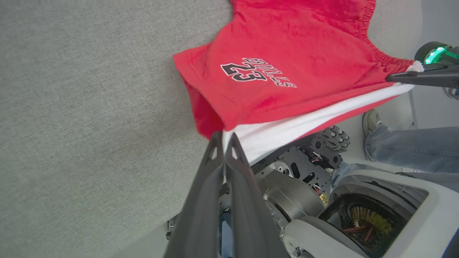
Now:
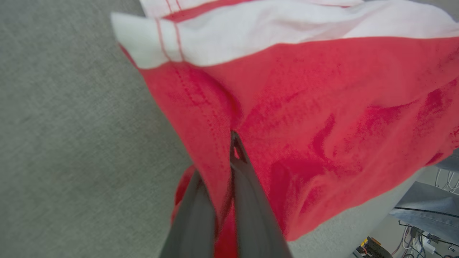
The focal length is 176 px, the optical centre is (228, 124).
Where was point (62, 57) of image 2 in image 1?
out of view
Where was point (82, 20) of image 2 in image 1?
out of view
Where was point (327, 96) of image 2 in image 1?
out of view
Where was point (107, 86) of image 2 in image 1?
out of view
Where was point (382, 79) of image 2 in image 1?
out of view
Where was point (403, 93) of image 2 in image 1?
out of view
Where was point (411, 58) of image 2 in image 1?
out of view
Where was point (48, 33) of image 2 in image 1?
out of view
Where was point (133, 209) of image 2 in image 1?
out of view
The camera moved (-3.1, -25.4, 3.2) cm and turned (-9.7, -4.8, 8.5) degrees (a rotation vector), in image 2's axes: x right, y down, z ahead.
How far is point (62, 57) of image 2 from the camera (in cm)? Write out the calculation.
In image 1: out of view, so can't triangulate
Depth: about 8.9 cm
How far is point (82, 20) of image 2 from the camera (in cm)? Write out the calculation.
In image 1: out of view, so can't triangulate
Depth: about 8.9 cm
